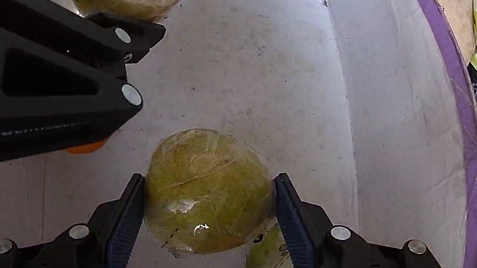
- In the real world, how wide is the plastic-wrapped green fruit seen at x=209, y=197?
- Best guess: 51 mm.
